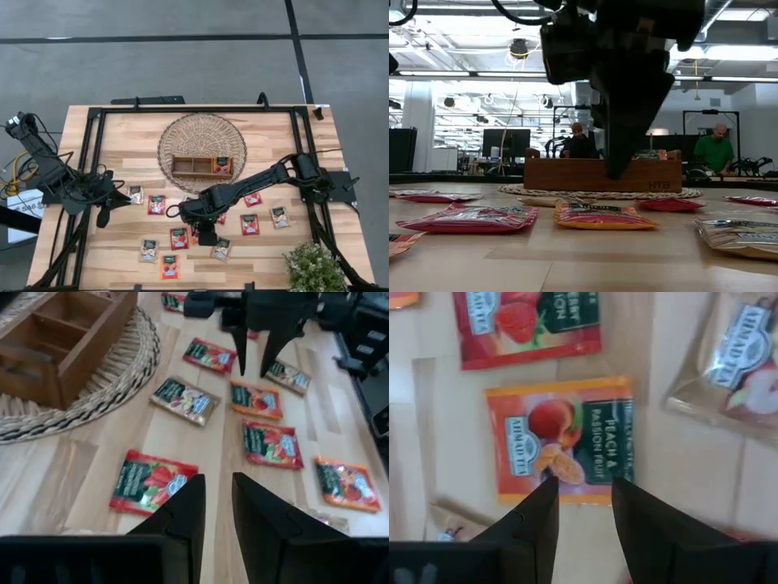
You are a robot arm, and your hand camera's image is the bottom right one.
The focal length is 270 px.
1. Up-down offset from the TCP line to the red strawberry sachet seen at column 529, row 326, per the wrist camera? (in cm) Format: JSON Count down as positive.
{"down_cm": -6.3}
2. How far are you from the orange peach sachet seen at column 561, row 439? Measure from the fingertips. (in cm) Format: JSON
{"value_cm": 3.5}
3. How far does the red strawberry sachet seen at column 529, row 326 sit to either side of the jaws? (in cm) Format: JSON Count left as positive.
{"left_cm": 2.6}
4. how far forward must the claw go to be level with the pale crinkled sachet seen at column 755, row 374
(in cm) Format: JSON
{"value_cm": 1.7}
5. What forward advance puts the fingertips level with the red strawberry sachet seen at column 529, row 326? (in cm) Format: JSON
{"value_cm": 4.7}
6. The pale crinkled sachet seen at column 755, row 374: lateral and vertical shift needed to align the TCP? (in cm) Format: JSON Count left and down as positive.
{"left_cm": -7.1, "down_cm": -4.3}
